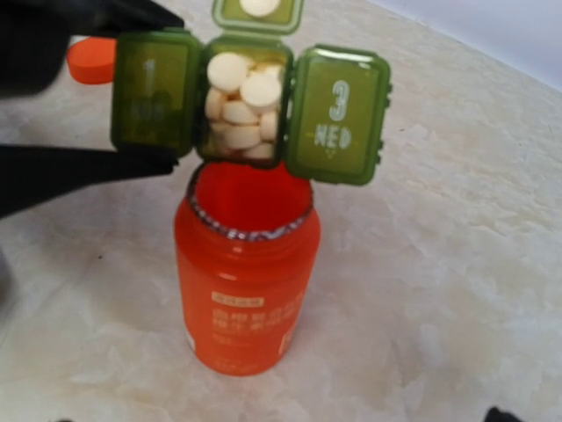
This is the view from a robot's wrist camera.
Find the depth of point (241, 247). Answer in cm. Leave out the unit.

13.6

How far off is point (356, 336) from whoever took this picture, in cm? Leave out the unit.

22.8

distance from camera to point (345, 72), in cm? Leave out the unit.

13.0

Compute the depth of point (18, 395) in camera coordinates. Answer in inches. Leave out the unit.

7.3

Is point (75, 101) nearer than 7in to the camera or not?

no

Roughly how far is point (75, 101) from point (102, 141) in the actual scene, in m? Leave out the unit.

0.057

